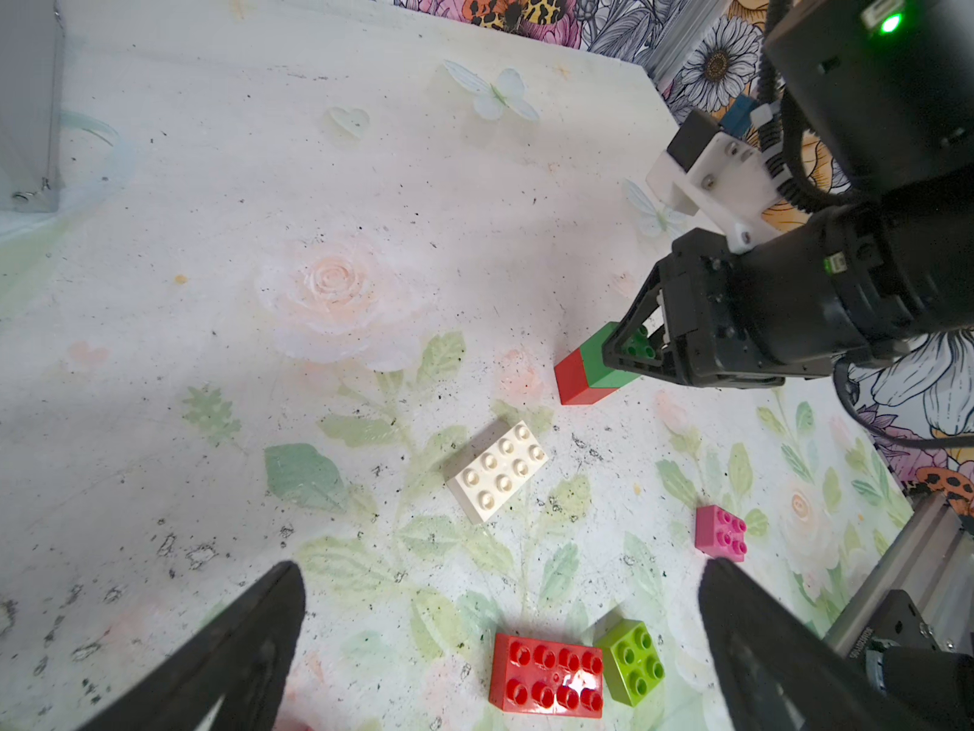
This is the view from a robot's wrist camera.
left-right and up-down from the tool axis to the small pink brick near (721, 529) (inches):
6.7 to the right, 6.9 down
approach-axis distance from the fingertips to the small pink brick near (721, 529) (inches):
6.7
